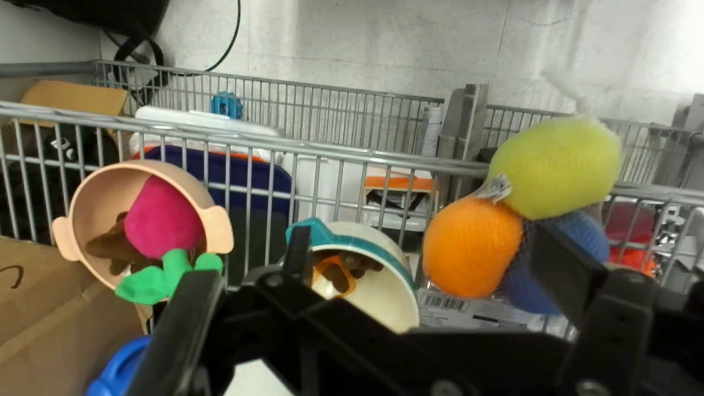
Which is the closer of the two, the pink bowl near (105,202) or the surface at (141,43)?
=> The pink bowl near (105,202) sits closer.
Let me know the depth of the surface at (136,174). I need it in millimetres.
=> Looks like 344 mm.
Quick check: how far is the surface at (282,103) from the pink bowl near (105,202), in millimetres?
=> Roughly 710 mm.
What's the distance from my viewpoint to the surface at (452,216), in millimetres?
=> Somewhere near 301 mm.
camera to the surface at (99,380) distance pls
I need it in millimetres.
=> Maybe 339 mm.
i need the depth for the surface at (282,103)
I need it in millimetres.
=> Depth: 1017 mm.
